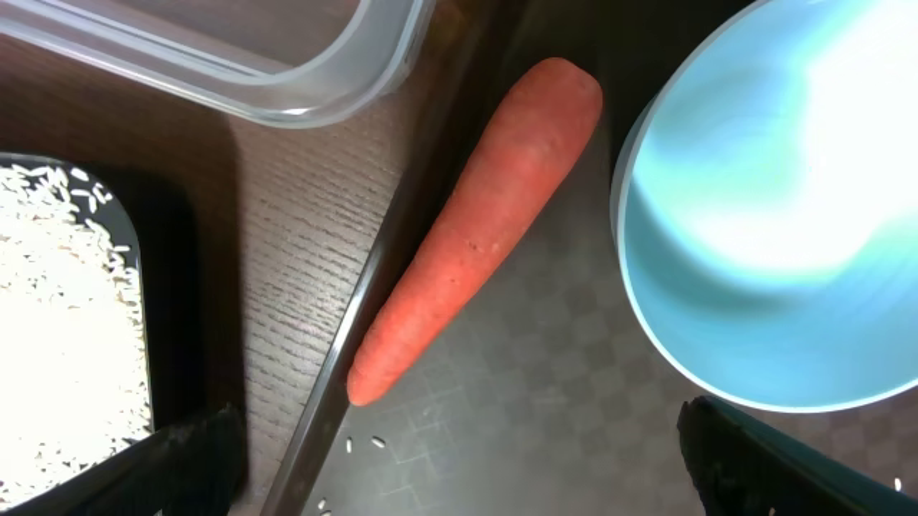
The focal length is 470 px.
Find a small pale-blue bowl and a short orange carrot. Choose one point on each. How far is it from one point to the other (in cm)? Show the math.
Small pale-blue bowl: at (776, 215), depth ≈ 16.9 cm
Short orange carrot: at (474, 235), depth ≈ 14.6 cm
Difference across the image ≈ 11.2 cm
Depth difference = 16.9 − 14.6 = 2.3 cm
Distance = √(difference across the image² + depth difference²) = √(11.2² + 2.3²) = 11.4 cm
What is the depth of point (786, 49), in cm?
15.0
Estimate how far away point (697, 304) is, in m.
0.176
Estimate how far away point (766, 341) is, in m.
0.169
